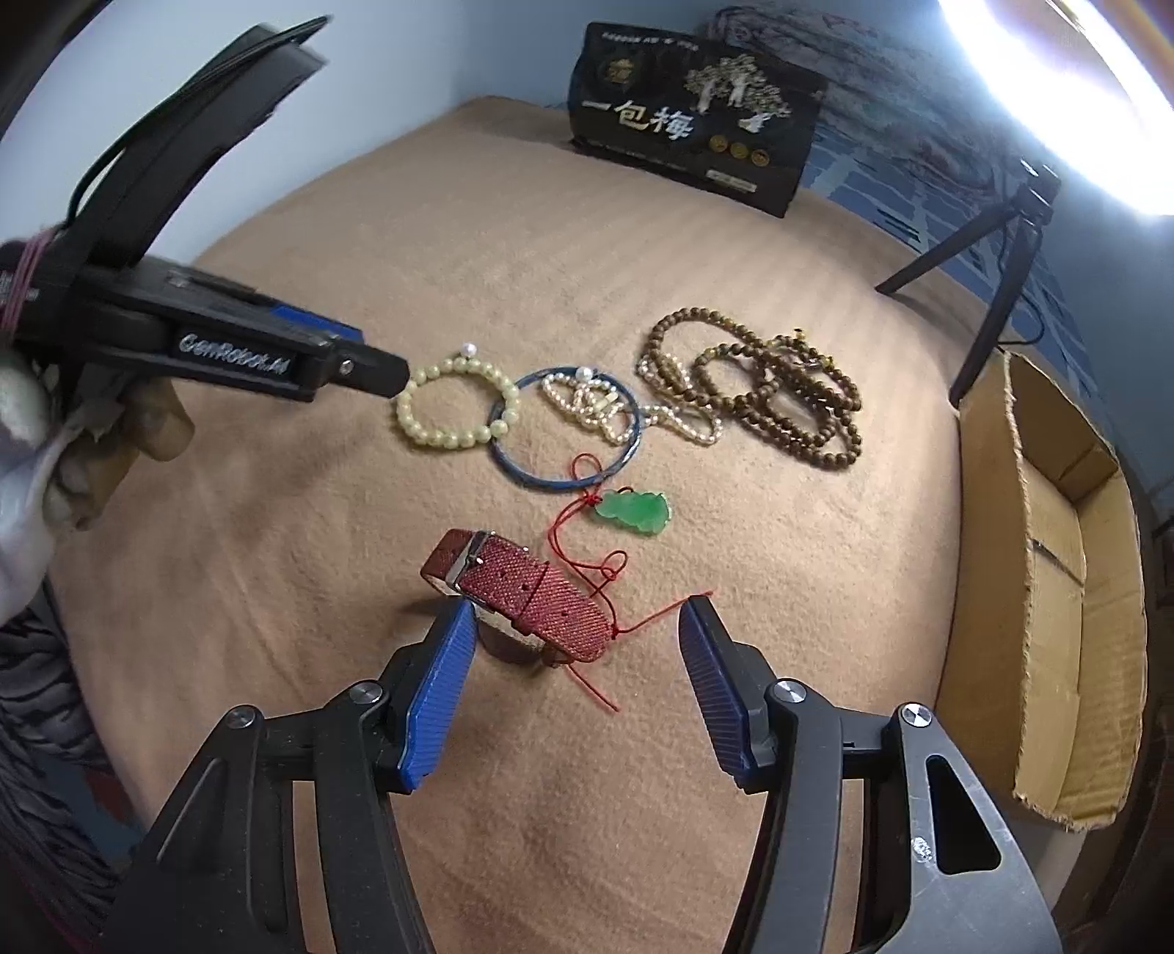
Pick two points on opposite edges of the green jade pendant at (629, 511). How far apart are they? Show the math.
Real size ≈ 3.3 cm
Opposite edges: (593, 507), (672, 516)
Size in the image = √((672 - 593)² + (516 - 507)²) = 80 px
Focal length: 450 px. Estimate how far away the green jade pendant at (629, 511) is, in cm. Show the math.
Distance from the camera = focal length × real size / size in the image = 450 × 3.3 / 80 = 18.6 cm
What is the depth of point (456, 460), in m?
0.195
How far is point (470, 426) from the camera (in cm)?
20.4
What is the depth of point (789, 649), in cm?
15.7
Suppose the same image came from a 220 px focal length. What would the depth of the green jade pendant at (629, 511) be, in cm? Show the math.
Distance from the camera = focal length × real size / size in the image = 220 × 3.3 / 80 = 9.1 cm
